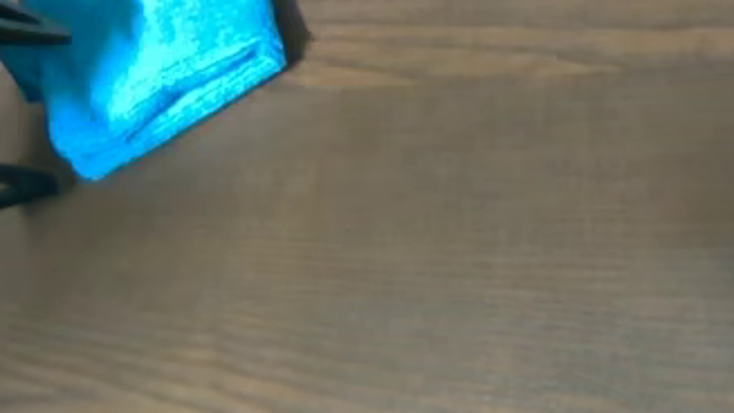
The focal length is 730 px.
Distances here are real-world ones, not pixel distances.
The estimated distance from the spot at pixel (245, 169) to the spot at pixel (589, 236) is 20 centimeters.
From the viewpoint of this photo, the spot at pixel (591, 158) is 32 centimeters away.
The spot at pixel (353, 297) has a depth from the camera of 35 centimeters.
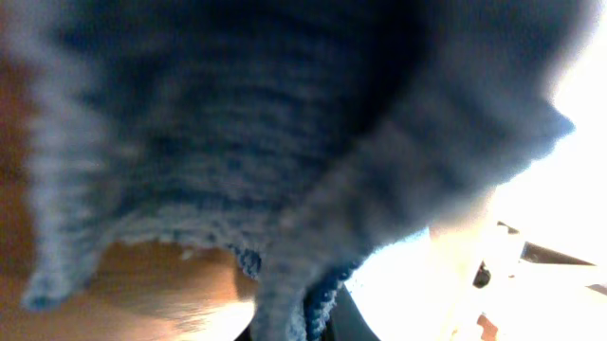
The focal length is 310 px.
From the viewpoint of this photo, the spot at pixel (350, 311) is 6 centimeters away.
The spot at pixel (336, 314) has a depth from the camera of 6 centimeters.
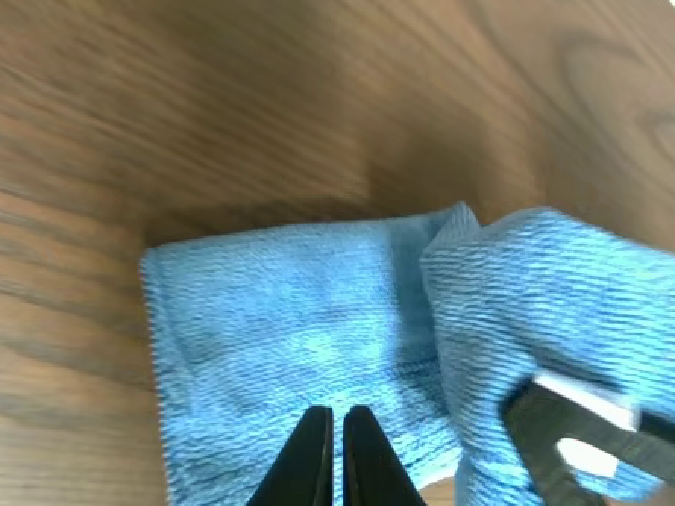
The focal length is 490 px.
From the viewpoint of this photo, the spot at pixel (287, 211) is 21 centimeters away.
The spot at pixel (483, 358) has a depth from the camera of 13 centimeters.
